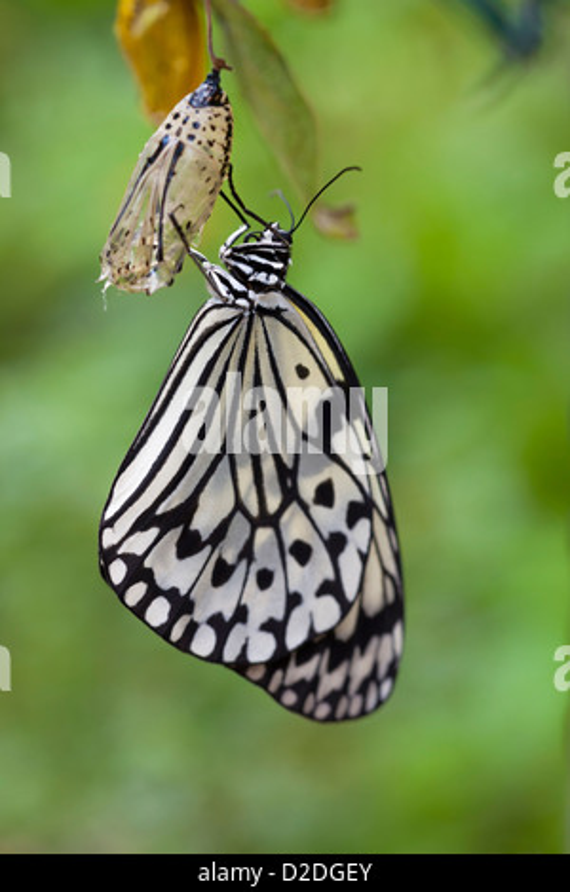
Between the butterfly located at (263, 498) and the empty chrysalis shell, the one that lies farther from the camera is the butterfly.
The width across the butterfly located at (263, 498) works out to 41 mm.
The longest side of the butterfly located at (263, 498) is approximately 76 mm.
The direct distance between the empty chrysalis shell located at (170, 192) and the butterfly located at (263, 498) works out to 57 mm.
